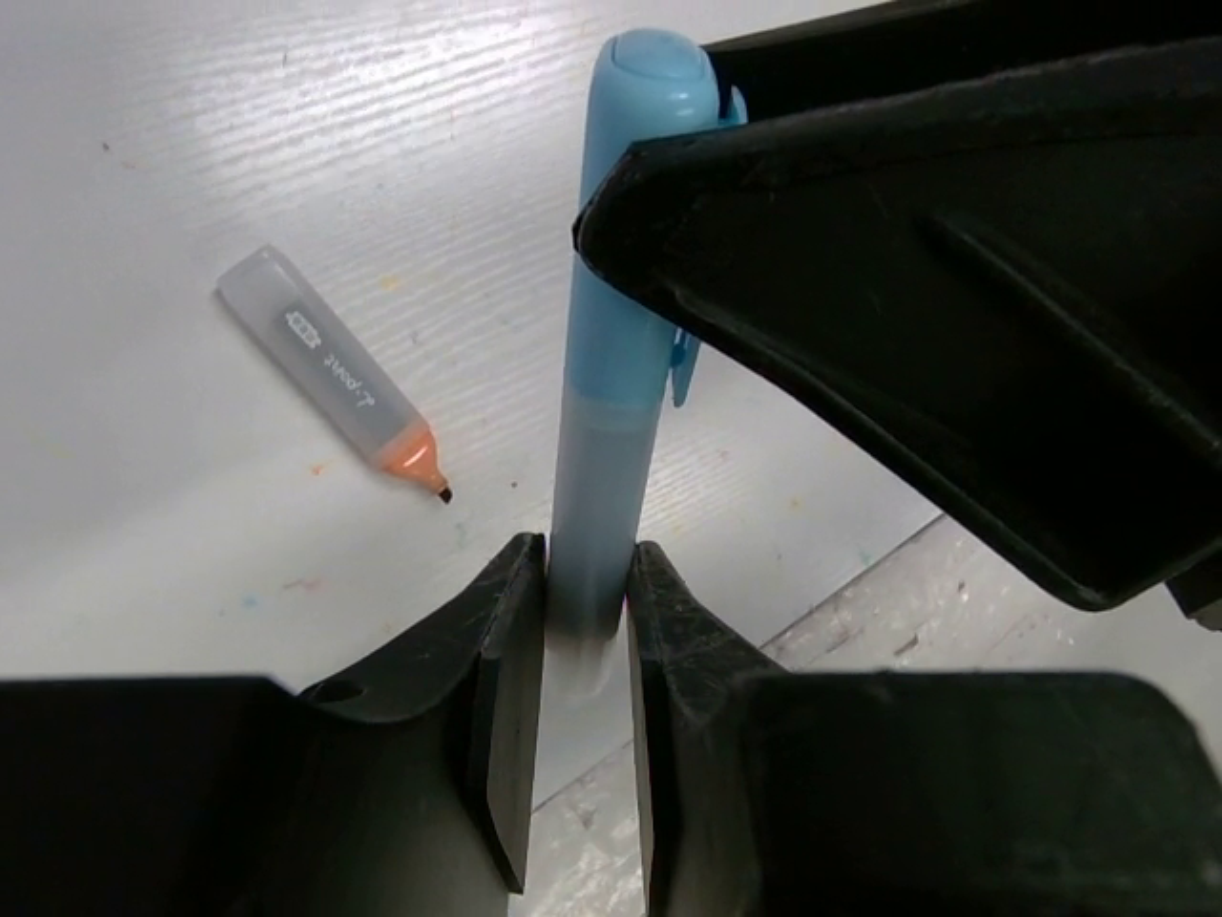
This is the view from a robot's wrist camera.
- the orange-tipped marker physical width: 2.5 centimetres.
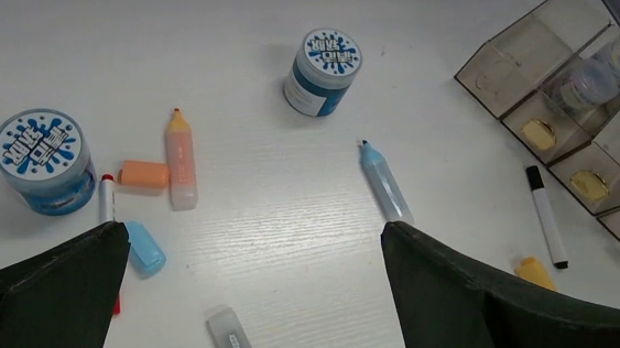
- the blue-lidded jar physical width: 6.3 centimetres.
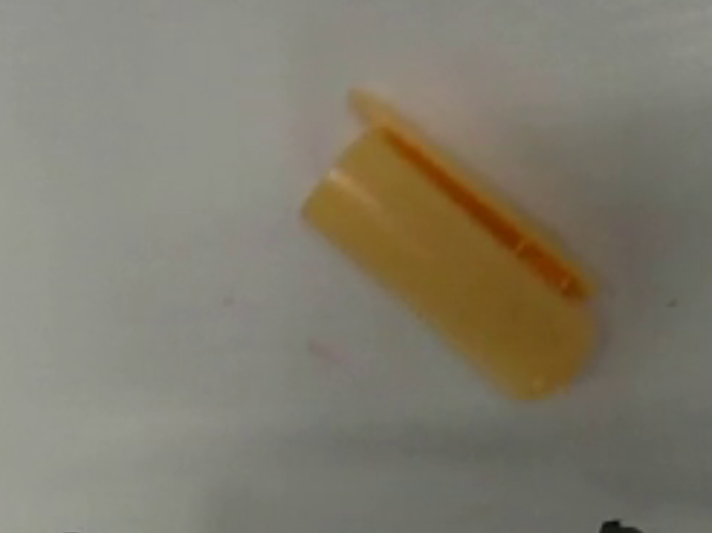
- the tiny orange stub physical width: 1.9 centimetres.
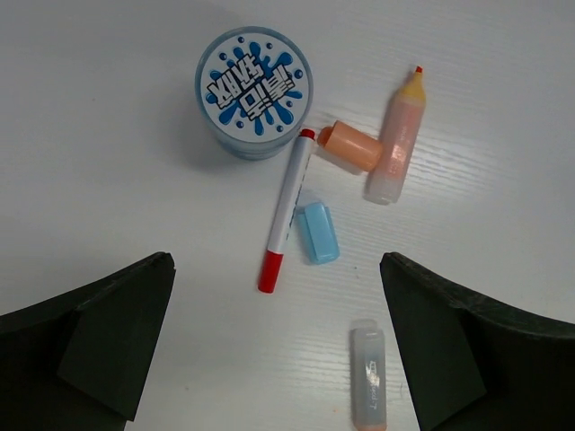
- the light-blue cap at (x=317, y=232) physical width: 2.6 centimetres.
